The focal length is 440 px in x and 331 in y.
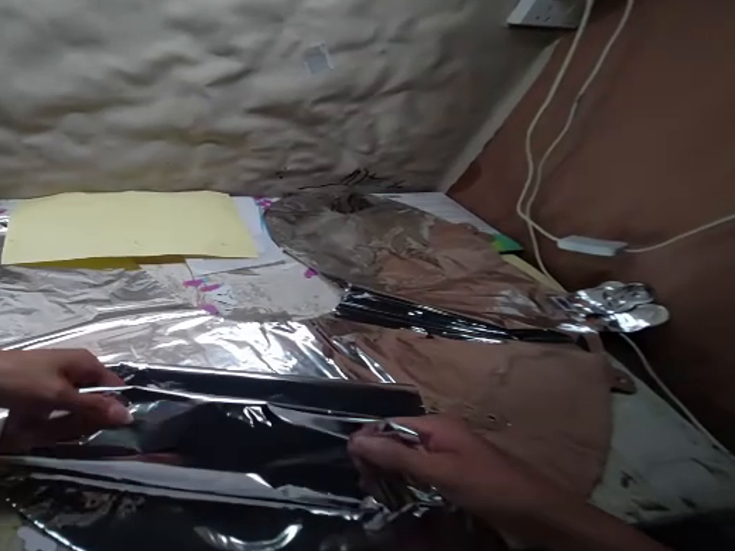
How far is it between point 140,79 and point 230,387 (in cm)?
47.1

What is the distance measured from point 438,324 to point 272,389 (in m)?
0.244

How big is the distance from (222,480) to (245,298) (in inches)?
10.17

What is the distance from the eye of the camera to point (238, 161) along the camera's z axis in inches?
25.14

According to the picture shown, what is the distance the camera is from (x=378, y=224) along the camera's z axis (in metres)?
0.786

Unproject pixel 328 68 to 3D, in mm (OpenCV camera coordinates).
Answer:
(-42, -343, 568)

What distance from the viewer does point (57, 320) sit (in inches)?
15.08

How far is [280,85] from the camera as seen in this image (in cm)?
55.6

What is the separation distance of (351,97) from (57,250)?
473 millimetres

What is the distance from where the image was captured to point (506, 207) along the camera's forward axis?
0.793 metres

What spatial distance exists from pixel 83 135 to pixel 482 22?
1.728 ft

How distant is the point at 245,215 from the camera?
622 millimetres

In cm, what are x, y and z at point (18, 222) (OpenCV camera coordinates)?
(-42.4, -8.7, 45.0)

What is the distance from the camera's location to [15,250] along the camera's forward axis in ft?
1.385

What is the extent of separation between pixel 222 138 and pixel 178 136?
0.062 m

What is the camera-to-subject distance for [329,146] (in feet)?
2.283

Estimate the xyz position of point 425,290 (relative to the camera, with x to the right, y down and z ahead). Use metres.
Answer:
(0.065, 0.023, 0.647)

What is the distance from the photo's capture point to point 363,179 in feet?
2.589
